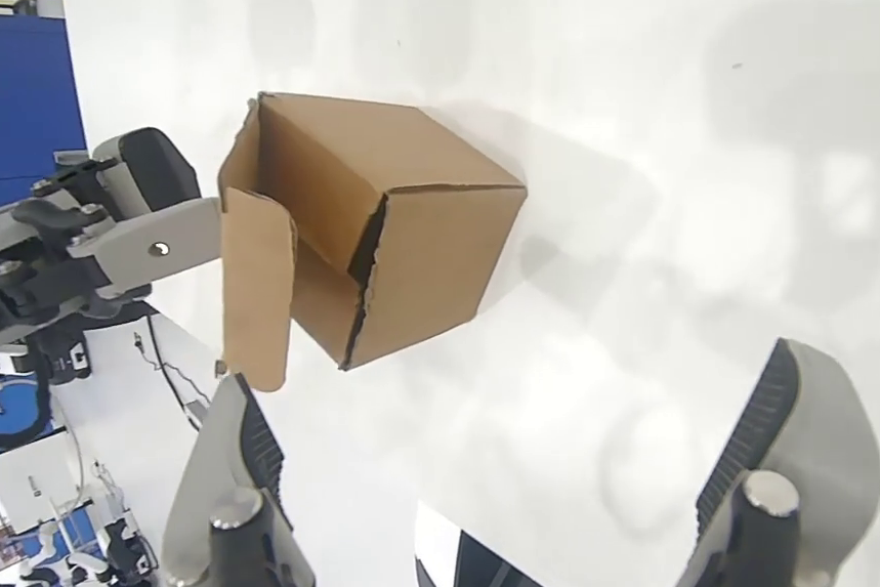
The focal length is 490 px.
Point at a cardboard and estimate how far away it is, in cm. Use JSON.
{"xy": [367, 226], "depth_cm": 16.4}
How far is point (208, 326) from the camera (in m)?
0.466
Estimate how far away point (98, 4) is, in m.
0.442
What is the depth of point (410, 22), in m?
0.229
